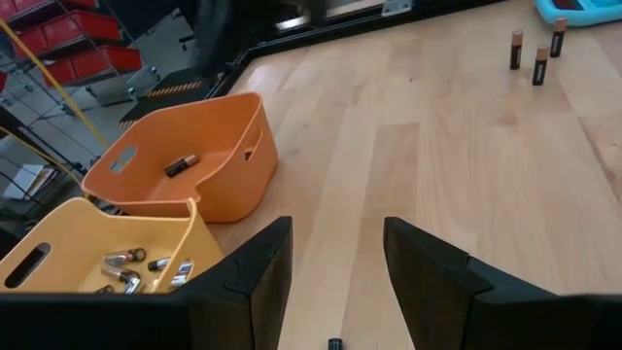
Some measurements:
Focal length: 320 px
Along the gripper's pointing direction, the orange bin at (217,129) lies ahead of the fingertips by 30.9 centimetres.
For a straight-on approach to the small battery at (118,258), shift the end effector 22.3 centimetres to the left and 14.1 centimetres down.
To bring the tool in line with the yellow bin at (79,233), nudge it left.
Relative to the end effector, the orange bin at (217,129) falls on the left.
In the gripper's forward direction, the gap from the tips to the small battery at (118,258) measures 19.1 centimetres.
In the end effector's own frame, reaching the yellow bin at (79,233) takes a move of 26.5 centimetres to the left, 11.6 centimetres down and 20.0 centimetres forward.
